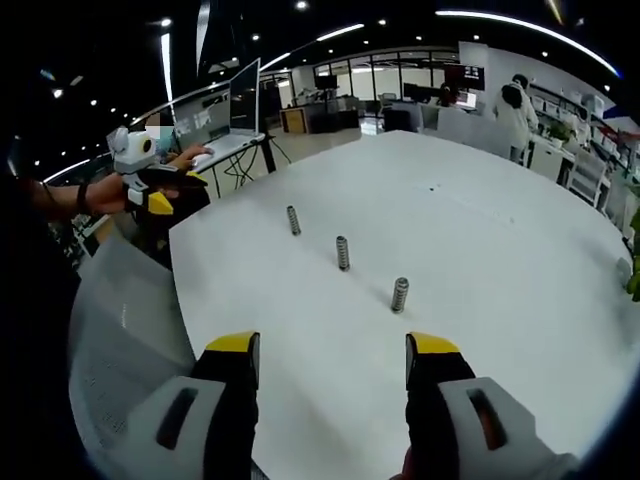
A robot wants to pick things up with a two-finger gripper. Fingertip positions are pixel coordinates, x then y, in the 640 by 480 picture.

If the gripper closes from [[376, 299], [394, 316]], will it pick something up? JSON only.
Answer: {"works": false, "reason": "misses"}

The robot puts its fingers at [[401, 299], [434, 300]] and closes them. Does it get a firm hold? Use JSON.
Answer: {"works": false, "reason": "finger_hits_object"}

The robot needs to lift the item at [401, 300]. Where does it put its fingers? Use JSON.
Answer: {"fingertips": [[374, 298], [423, 295]]}

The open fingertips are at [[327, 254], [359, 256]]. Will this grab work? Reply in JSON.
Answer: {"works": true}

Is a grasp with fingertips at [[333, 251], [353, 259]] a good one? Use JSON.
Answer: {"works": true}

